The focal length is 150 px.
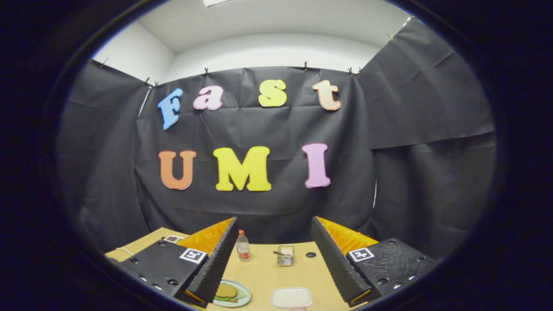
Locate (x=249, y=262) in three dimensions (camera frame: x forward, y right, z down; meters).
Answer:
(0.537, -0.136, 0.611)

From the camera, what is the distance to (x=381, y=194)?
758mm

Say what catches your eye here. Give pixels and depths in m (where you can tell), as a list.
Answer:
- white tray (291,297)
- tabletop (265,274)
- toaster (287,257): 0.510 m
- bread slice (226,290)

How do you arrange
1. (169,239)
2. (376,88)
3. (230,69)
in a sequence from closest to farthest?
1. (169,239)
2. (376,88)
3. (230,69)

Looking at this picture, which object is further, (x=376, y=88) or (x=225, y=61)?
(x=225, y=61)

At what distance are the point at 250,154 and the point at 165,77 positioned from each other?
133.0 cm

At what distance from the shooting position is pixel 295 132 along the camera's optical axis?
36.38 inches

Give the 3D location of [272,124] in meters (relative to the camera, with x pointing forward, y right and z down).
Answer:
(0.929, -0.026, -0.229)

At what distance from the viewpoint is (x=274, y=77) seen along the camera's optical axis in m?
0.95

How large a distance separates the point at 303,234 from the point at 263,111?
3.232 feet

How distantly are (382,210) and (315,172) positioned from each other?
569 mm

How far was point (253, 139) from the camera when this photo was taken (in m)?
0.91

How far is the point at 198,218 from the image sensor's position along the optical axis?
2.711 feet

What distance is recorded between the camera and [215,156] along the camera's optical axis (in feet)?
2.96

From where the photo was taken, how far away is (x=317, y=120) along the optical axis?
3.036ft

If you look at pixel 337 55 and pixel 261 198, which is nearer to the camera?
pixel 261 198

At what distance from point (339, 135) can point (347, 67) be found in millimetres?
778

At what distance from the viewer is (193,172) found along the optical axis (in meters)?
0.88
